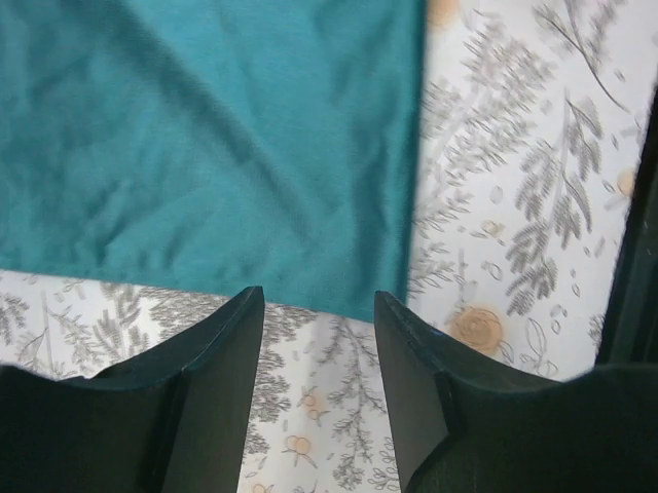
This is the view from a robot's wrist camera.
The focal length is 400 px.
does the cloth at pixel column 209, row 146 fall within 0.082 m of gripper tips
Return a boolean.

false

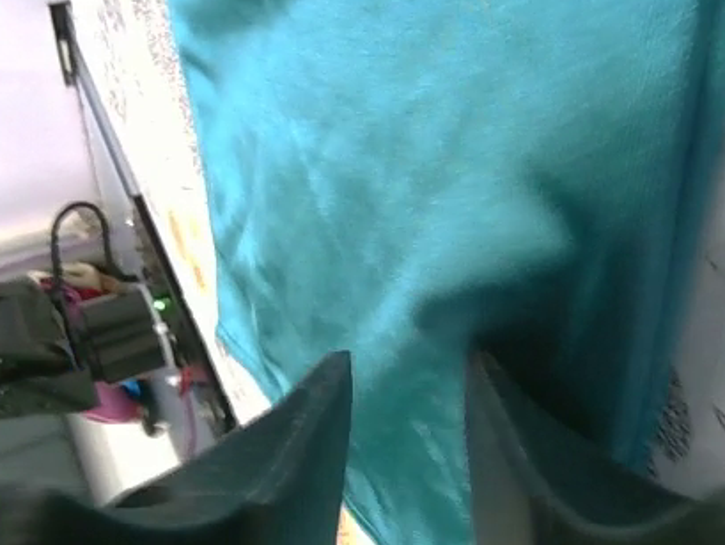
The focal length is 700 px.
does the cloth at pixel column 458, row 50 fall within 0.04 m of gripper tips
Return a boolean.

false

